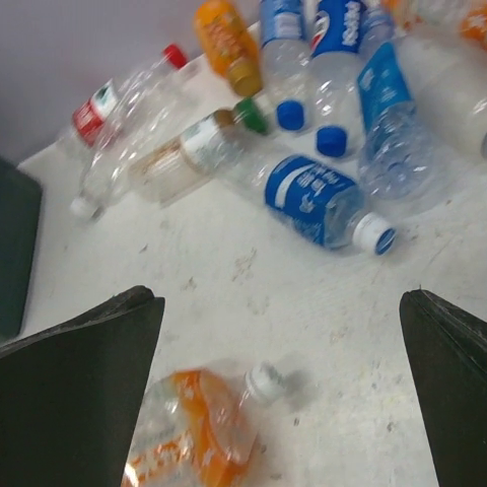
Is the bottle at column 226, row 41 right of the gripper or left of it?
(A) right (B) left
B
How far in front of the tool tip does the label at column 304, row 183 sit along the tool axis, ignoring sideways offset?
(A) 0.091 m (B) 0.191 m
B
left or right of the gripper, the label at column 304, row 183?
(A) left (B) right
B
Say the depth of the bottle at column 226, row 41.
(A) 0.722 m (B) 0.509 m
B
